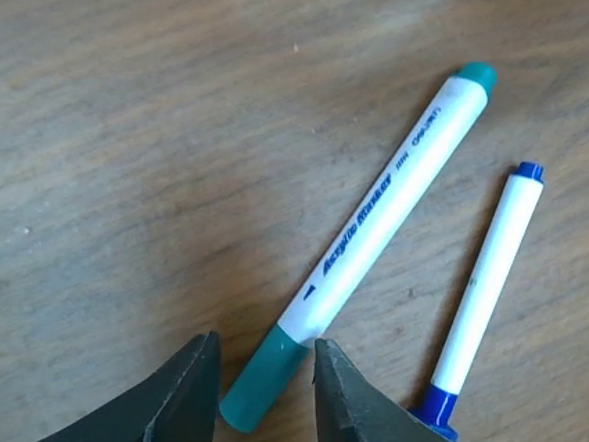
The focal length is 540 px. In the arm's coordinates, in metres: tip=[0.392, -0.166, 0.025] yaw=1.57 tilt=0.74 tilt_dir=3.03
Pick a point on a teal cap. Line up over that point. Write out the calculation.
Teal cap: at (276, 360)
Going straight down, the gripper lands at: (264, 344)
Offset right in the image ≈ 0.003 m
Offset up in the image ≈ -0.004 m
Image right, in the arm's axes = (cos(yaw), sin(yaw)) = (cos(1.57), sin(1.57)) = (0.001, 1.000)
Image up, in the arm's axes = (-sin(yaw), cos(yaw)) = (-1.000, 0.001)
Move = offset right · image right + offset up · image up = 0.003 · (0.001, 1.000) + (-0.004) · (-1.000, 0.001) = (0.004, 0.003) m
Target = tip + move = (0.392, -0.166) + (0.004, 0.003) = (0.396, -0.163) m
Length of the move = √(0.004² + 0.003²) = 0.005 m
Lined up before the move (within 0.02 m)? 0.005 < 0.02, so yes
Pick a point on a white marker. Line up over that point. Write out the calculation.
White marker: at (458, 104)
Going straight down, the gripper lands at: (264, 344)
Offset right in the image ≈ 0.053 m
Offset up in the image ≈ 0.068 m
Image right, in the arm's axes = (cos(yaw), sin(yaw)) = (cos(1.57), sin(1.57)) = (0.001, 1.000)
Image up, in the arm's axes = (-sin(yaw), cos(yaw)) = (-1.000, 0.001)
Move = offset right · image right + offset up · image up = 0.053 · (0.001, 1.000) + 0.068 · (-1.000, 0.001) = (-0.068, 0.053) m
Target = tip + move = (0.392, -0.166) + (-0.068, 0.053) = (0.324, -0.113) m
Length of the move = √((-0.068)² + 0.053²) = 0.086 m
Lined up before the move (within 0.02 m)? 0.086 ≥ 0.02, so no
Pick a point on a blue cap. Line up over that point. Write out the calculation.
Blue cap: at (440, 402)
Going straight down, the gripper lands at: (264, 344)
Offset right in the image ≈ 0.052 m
Offset up in the image ≈ -0.018 m
Image right, in the arm's axes = (cos(yaw), sin(yaw)) = (cos(1.57), sin(1.57)) = (0.001, 1.000)
Image up, in the arm's axes = (-sin(yaw), cos(yaw)) = (-1.000, 0.001)
Move = offset right · image right + offset up · image up = 0.052 · (0.001, 1.000) + (-0.018) · (-1.000, 0.001) = (0.018, 0.052) m
Target = tip + move = (0.392, -0.166) + (0.018, 0.052) = (0.410, -0.114) m
Length of the move = √(0.018² + 0.052²) = 0.055 m
Lined up before the move (within 0.02 m)? 0.055 ≥ 0.02, so no
